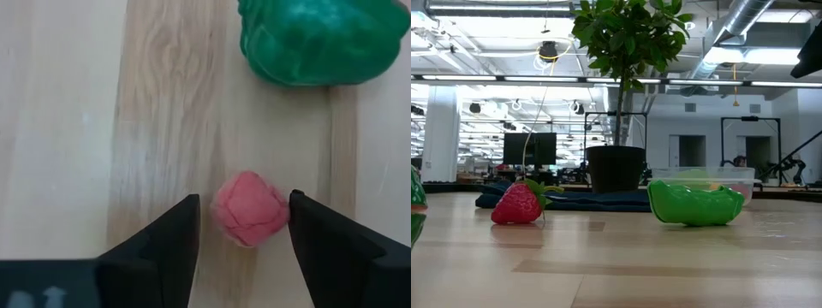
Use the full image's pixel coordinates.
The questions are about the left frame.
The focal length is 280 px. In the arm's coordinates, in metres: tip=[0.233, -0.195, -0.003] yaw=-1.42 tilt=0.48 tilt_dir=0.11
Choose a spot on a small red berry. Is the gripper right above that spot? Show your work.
Small red berry: pixel (250, 210)
Going straight down, the gripper lands at: (242, 205)
Gap right in the picture ≈ 0.002 m
Gap up in the picture ≈ -0.001 m
Picture right, in the arm's axes = (cos(yaw), sin(yaw)) = (cos(-1.42), sin(-1.42)) = (0.150, -0.989)
Picture up, in the arm's axes = (-sin(yaw), cos(yaw)) = (0.989, 0.150)
Move = gap right × picture right + gap up × picture up = 0.002 × (0.150, -0.989) + (-0.001) × (0.989, 0.150) = (-0.001, -0.002) m
Target = tip + move = (0.233, -0.195) + (-0.001, -0.002) = (0.232, -0.197) m
Distance to move = √((-0.001)² + (-0.002)²) = 0.002 m
Lined up (within 0.02 m)? 0.002 < 0.02, so yes
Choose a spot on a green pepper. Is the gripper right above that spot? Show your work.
Green pepper: pixel (322, 38)
Going straight down, the gripper lands at: (242, 205)
Gap right in the picture ≈ 0.022 m
Gap up in the picture ≈ 0.050 m
Picture right, in the arm's axes = (cos(yaw), sin(yaw)) = (cos(-1.42), sin(-1.42)) = (0.150, -0.989)
Picture up, in the arm's axes = (-sin(yaw), cos(yaw)) = (0.989, 0.150)
Move = gap right × picture right + gap up × picture up = 0.022 × (0.150, -0.989) + 0.050 × (0.989, 0.150) = (0.053, -0.014) m
Target = tip + move = (0.233, -0.195) + (0.053, -0.014) = (0.286, -0.209) m
Distance to move = √(0.053² + (-0.014)²) = 0.055 m
Lined up (within 0.02 m)? 0.055 ≥ 0.02, so no
